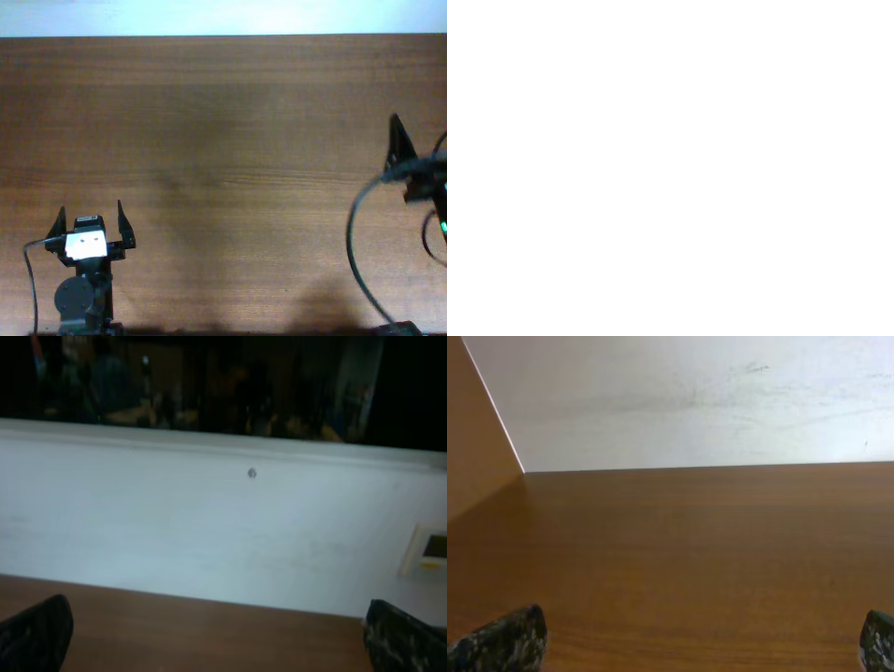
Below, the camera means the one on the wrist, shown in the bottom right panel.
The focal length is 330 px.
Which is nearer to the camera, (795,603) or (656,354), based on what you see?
(795,603)

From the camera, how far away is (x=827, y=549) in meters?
0.362

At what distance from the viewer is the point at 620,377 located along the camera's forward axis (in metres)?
0.595

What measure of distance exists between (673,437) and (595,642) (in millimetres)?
410

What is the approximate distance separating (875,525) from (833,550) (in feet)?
0.260

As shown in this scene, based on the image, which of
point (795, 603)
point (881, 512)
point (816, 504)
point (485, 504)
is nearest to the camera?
point (795, 603)

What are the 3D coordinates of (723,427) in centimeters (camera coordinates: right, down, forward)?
(9.6, -13.7, 58.8)

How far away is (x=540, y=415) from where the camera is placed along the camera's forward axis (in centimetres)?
67.6

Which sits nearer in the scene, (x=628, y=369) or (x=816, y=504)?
(x=816, y=504)

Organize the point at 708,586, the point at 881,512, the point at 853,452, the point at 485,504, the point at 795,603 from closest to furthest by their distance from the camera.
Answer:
the point at 795,603 < the point at 708,586 < the point at 881,512 < the point at 853,452 < the point at 485,504

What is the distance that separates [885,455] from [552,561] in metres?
0.552

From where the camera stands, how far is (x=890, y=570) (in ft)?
1.036

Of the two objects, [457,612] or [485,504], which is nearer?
[457,612]

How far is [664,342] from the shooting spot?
545mm

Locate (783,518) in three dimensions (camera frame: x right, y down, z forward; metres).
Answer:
(0.154, 0.019, 0.435)

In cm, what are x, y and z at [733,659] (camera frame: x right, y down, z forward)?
(5.2, 12.9, 26.8)

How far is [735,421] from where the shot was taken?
0.577 meters

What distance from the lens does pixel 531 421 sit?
0.689 metres

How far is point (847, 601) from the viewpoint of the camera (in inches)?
11.57

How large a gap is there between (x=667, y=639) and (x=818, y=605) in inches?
5.72

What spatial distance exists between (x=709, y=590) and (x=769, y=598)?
0.208 ft

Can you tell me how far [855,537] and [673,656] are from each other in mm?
255

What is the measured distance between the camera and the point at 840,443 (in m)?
0.542
